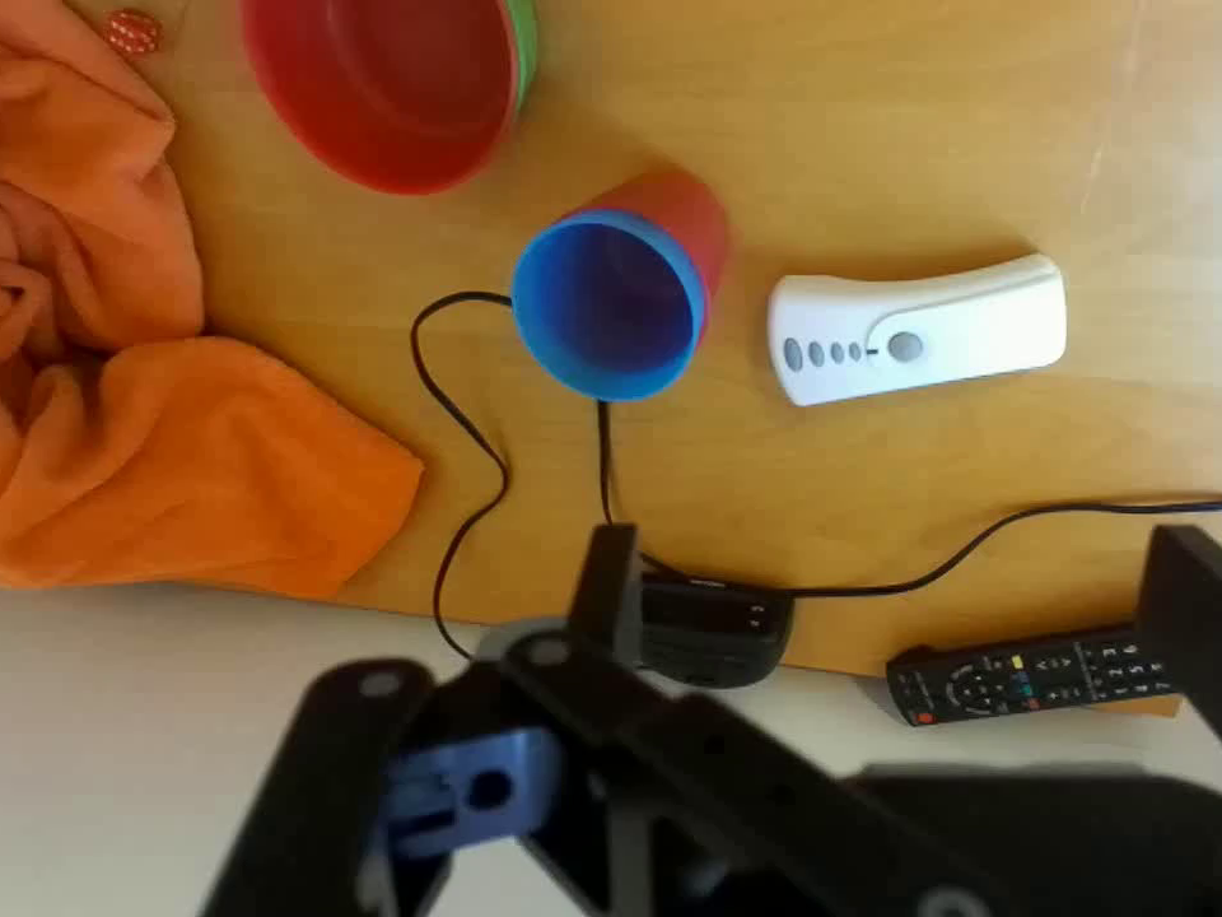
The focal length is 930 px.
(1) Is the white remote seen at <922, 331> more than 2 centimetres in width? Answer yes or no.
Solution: yes
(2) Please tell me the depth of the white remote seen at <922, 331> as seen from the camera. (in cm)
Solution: 40.8
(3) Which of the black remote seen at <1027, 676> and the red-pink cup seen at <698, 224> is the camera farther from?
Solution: black remote
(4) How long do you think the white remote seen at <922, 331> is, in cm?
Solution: 13.0
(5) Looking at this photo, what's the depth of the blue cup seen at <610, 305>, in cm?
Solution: 42.7
